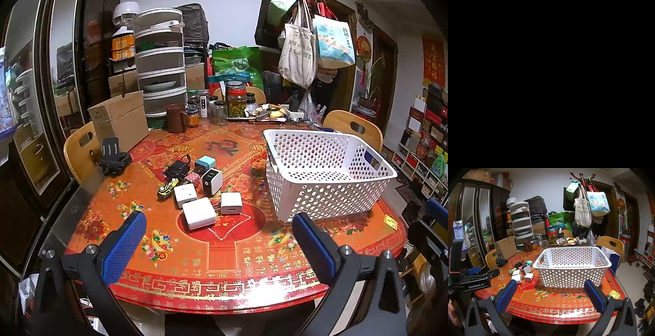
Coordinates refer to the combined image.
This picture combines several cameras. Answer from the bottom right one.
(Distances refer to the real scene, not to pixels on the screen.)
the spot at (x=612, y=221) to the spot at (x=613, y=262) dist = 177.7 cm
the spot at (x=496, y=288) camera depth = 37.5 cm
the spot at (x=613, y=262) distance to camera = 58.4 cm
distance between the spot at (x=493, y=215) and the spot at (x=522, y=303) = 138.1 cm
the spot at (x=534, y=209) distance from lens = 118.9 cm
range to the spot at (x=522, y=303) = 29.1 cm
